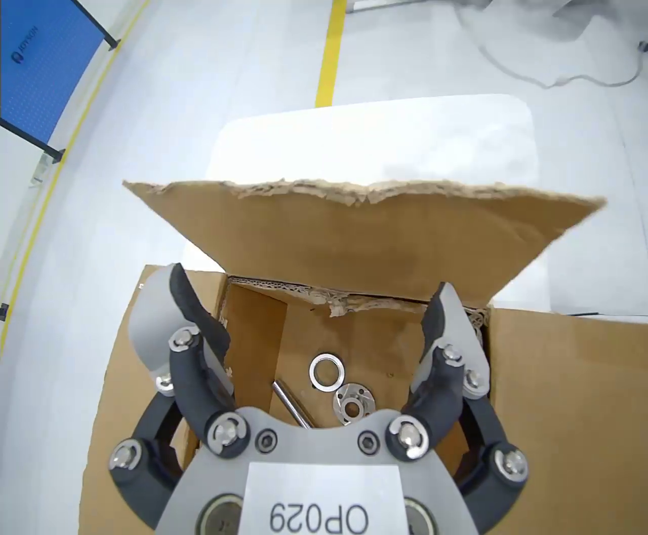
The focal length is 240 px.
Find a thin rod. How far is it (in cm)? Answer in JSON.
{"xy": [290, 406], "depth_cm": 34.3}
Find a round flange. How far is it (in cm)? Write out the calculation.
Position in the image: (355, 404)
Edge pixels: (334, 411), (370, 392)
Apparent size = sqrt((370 - 334)**2 + (411 - 392)**2) = 41 px
Actual size ~ 5.6 cm
Depth = focal length * actual size / apparent size = 240 * 5.6 / 41 = 32.8 cm
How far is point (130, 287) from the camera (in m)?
1.385
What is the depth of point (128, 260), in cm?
144.1
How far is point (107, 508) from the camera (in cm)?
21.4
